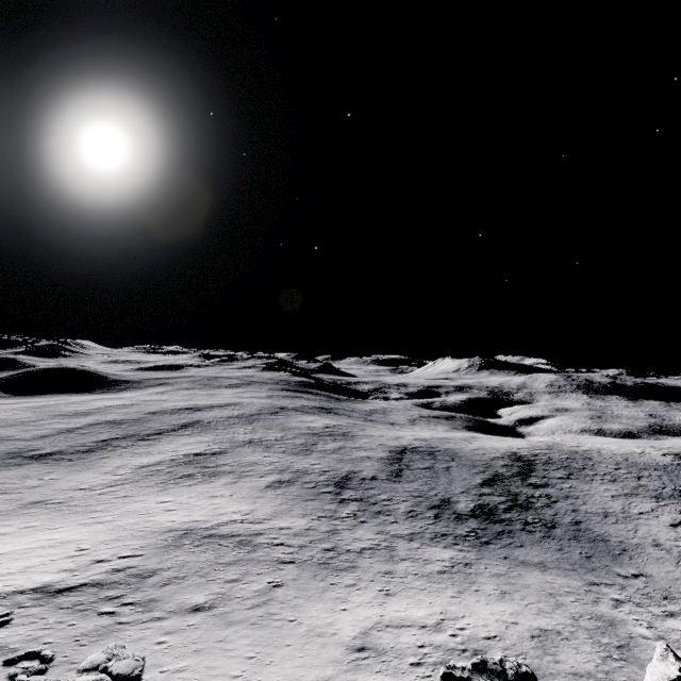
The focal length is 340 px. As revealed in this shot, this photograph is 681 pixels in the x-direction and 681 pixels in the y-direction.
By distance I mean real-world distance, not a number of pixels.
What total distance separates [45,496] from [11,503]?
268 cm

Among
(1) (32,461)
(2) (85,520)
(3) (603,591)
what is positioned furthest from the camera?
(1) (32,461)

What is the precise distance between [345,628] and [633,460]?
6257cm

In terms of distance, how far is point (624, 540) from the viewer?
32562 mm

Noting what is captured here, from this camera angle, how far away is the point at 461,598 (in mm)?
21078

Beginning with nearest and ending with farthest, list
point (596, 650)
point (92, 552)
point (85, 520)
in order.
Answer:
1. point (596, 650)
2. point (92, 552)
3. point (85, 520)

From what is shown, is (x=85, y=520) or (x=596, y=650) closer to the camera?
(x=596, y=650)

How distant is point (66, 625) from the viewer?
48.4 ft

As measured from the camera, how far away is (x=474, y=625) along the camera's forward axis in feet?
59.9

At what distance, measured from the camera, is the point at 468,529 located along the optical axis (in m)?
32.4

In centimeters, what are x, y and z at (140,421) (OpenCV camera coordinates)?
(-4226, 1724, 7212)

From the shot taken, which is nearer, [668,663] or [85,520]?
[668,663]

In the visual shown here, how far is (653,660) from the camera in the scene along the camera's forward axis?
14.3 m

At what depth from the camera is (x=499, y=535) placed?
3172 cm

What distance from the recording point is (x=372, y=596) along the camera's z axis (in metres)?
19.7

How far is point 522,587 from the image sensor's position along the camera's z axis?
23.8 meters

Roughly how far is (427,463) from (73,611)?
43.2 metres

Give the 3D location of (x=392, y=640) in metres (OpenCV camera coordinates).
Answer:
(2.42, 14.05, 15.98)

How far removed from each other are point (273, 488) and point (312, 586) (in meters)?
18.9

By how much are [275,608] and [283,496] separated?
1868 cm

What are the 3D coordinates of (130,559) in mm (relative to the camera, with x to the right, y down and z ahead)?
(-12951, 13476, 20984)

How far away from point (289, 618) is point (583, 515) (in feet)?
117

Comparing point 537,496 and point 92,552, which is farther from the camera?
point 537,496
